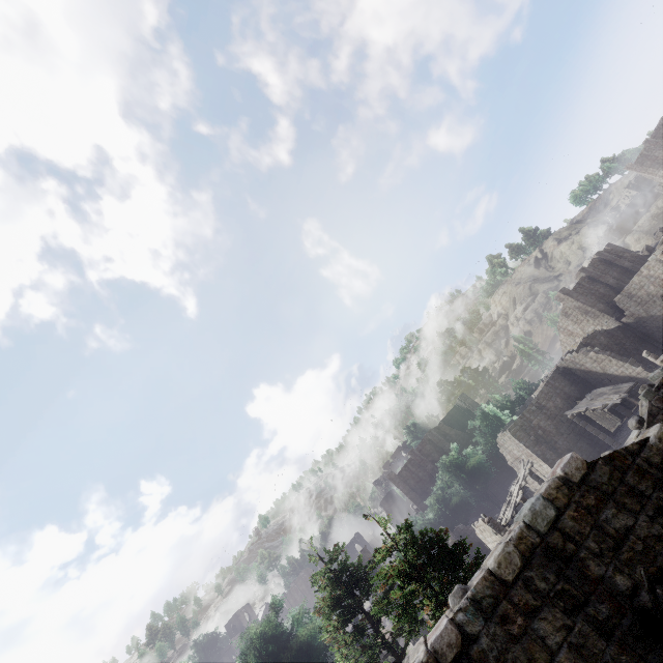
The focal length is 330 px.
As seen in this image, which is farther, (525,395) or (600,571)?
(525,395)

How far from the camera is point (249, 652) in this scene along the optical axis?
27.9 m

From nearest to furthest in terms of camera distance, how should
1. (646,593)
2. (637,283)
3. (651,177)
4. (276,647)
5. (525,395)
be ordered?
(646,593)
(276,647)
(637,283)
(525,395)
(651,177)

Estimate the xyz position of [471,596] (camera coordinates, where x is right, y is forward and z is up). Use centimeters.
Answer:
(256, 605, -483)

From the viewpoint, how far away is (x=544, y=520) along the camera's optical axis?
6.46 metres

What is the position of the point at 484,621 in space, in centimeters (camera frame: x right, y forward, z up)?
(270, 585, -511)

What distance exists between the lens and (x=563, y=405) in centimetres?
3300

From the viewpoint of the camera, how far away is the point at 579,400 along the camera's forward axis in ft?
109

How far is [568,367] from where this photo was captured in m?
34.6

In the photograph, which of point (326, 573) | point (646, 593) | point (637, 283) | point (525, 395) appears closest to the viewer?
point (646, 593)

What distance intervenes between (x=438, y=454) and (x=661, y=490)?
165 feet

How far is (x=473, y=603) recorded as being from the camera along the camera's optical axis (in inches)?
236

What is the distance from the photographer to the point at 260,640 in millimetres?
30766

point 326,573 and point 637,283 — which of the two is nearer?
point 326,573

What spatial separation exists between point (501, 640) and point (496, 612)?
1.21 ft

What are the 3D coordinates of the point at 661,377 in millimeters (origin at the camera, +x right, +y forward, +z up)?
(13717, 13781, -1916)

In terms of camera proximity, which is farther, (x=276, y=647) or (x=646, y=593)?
(x=276, y=647)

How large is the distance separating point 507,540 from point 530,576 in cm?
62

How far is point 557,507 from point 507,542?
4.18 ft

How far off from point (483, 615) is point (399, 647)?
20.7 m

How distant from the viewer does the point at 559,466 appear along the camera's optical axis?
6977mm

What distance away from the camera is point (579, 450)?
1199 inches

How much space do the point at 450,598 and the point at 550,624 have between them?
1634mm
